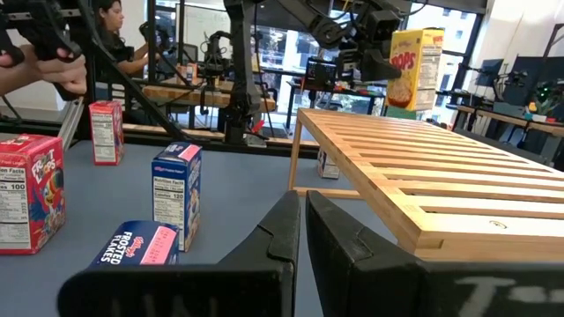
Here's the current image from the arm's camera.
Q1. If you kept only the pixel columns with index below width / 2, would the yellow box near 416,51 still be visible?
A: yes B: no
A1. B: no

Q2. If you stood where the camera is, facing the same way, which way, left or right, would you turn your head to look straight at the blue box near 142,245?
A: left B: right
A2. A: left

Q3. If one sentence says the yellow box near 416,51 is not left of centre and another says the yellow box near 416,51 is not right of centre, which sentence is correct, the second or the first?
A: the first B: the second
A3. A: the first

